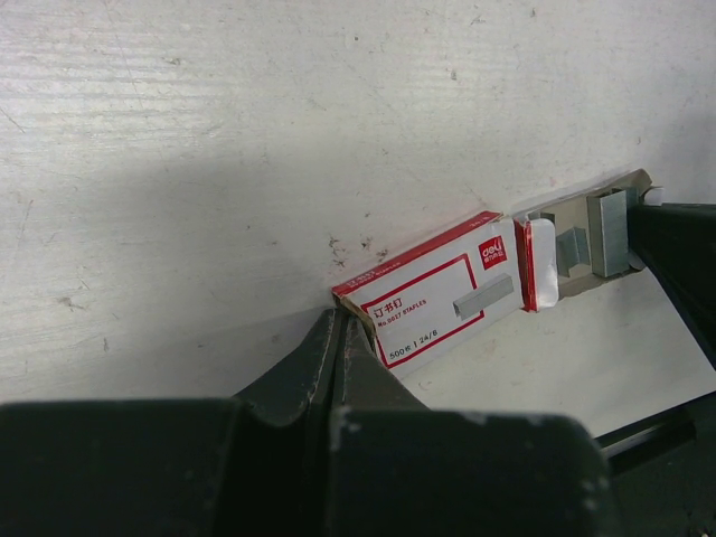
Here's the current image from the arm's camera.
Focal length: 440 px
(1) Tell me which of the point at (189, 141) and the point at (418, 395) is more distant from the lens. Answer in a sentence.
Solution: Looking at the point at (189, 141) and the point at (418, 395), the one further back is the point at (418, 395).
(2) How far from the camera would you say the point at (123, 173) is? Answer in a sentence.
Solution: The point at (123, 173) has a depth from the camera of 11.8 centimetres.
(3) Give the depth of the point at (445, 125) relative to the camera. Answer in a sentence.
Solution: The estimated depth of the point at (445, 125) from the camera is 15.2 centimetres.
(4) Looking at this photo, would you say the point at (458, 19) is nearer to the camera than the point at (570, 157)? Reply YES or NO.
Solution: YES
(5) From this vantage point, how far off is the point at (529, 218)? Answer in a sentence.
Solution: The z-distance from the camera to the point at (529, 218) is 16.8 centimetres.
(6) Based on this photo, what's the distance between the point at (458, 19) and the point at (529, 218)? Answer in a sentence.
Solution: The 3D distance between the point at (458, 19) and the point at (529, 218) comes to 7.5 centimetres.
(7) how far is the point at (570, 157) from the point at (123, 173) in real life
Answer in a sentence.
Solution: A string stretched from the point at (123, 173) to the point at (570, 157) would measure 16.2 centimetres.
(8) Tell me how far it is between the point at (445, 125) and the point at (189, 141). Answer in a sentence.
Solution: Going straight from the point at (445, 125) to the point at (189, 141) covers 8.4 centimetres.
